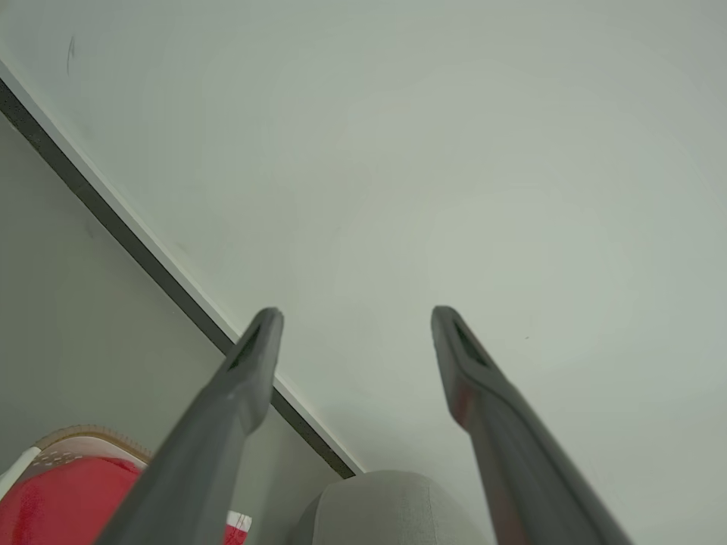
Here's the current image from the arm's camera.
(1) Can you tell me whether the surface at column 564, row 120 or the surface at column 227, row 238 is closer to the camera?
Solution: the surface at column 564, row 120
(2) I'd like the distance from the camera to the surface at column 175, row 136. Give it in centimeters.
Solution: 61.1 centimeters
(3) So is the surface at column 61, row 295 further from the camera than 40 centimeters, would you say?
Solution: yes
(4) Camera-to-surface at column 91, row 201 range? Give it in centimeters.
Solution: 65.0 centimeters
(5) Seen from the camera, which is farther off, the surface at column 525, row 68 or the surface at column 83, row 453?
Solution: the surface at column 525, row 68
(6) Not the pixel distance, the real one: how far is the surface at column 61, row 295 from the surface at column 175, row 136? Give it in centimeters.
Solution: 31.2 centimeters
